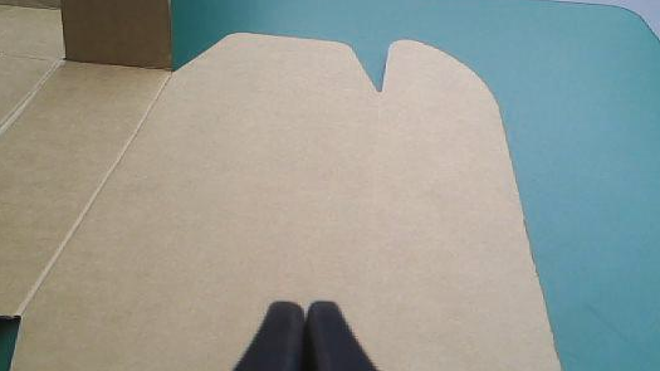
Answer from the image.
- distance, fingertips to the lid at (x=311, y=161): 13.0 inches.
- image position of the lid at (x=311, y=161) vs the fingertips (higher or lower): Higher.
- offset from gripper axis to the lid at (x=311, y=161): Right 0.3 inches; down 2.8 inches.
